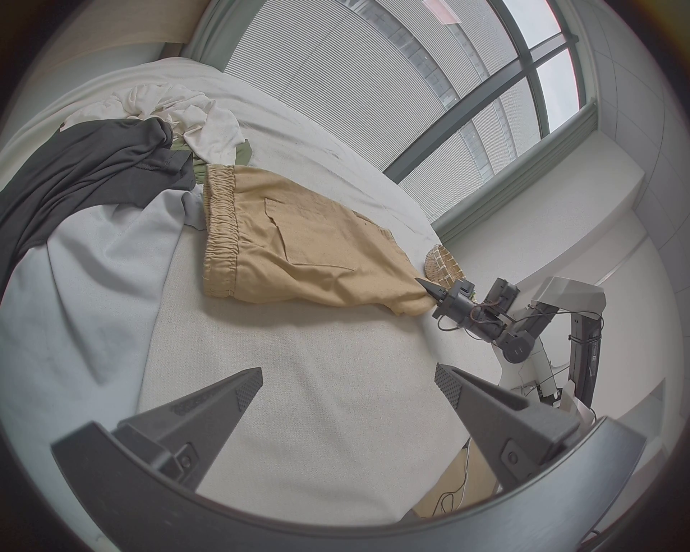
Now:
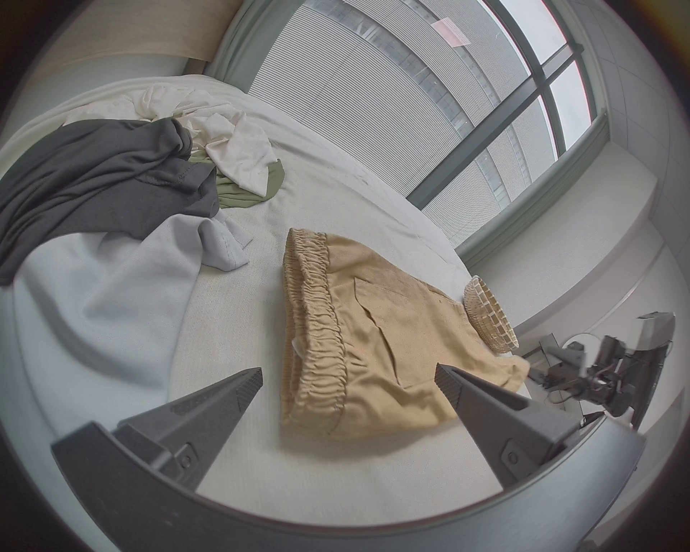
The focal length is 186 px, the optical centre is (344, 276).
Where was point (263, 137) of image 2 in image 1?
[232, 121]
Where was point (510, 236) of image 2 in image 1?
[487, 212]
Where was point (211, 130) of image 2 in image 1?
[187, 120]
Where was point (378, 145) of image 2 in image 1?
[355, 119]
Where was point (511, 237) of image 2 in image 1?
[488, 213]
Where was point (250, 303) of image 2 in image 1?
hidden
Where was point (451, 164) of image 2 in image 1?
[428, 139]
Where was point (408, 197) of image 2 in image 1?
[385, 171]
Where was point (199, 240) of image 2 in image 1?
[182, 206]
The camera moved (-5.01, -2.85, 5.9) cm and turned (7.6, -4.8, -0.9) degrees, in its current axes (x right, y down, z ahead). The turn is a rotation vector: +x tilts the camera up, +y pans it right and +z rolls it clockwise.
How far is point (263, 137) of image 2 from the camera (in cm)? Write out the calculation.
Match in image 1: (232, 121)
Lens distortion: too large to triangulate
Depth ≈ 25.4 cm
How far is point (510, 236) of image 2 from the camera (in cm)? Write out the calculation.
Match in image 1: (487, 212)
Lens distortion: too large to triangulate
Depth ≈ 145.5 cm
